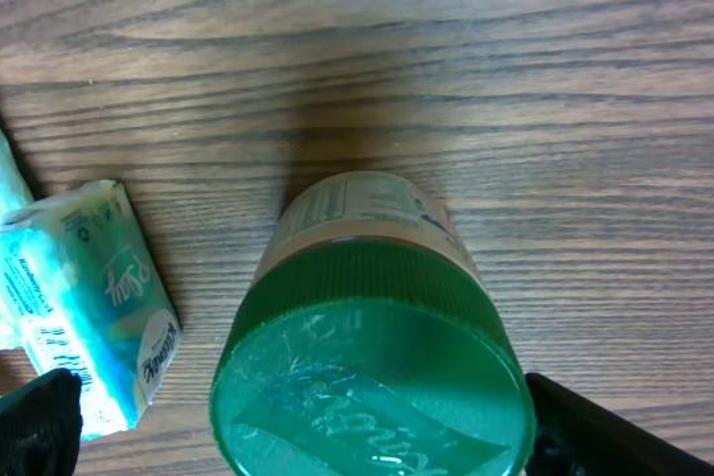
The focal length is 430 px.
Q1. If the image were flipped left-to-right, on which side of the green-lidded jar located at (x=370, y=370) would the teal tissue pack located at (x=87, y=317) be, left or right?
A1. right

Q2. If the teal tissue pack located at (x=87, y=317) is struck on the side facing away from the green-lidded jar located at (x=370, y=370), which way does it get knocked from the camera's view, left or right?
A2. right

